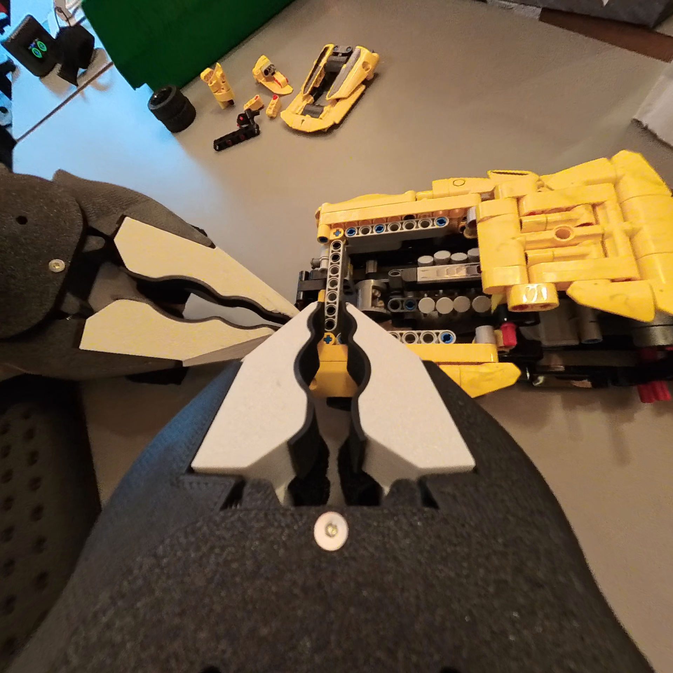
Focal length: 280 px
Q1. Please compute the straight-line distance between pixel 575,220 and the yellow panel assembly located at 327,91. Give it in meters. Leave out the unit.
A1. 0.291

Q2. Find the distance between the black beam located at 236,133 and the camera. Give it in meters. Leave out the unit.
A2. 0.297

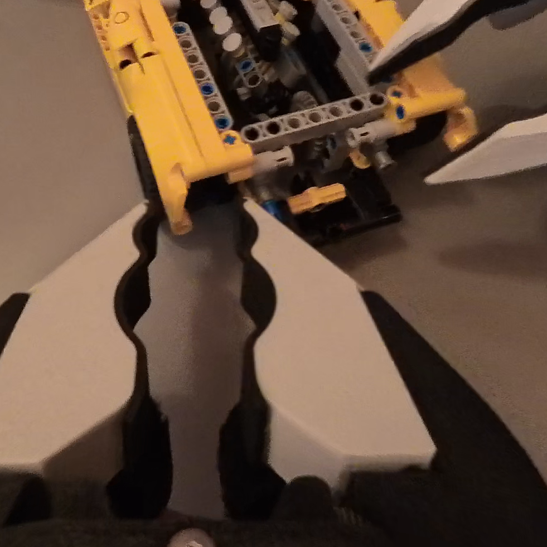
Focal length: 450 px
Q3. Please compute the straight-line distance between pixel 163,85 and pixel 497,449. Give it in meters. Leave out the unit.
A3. 0.138

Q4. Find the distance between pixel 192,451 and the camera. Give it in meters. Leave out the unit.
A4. 0.162

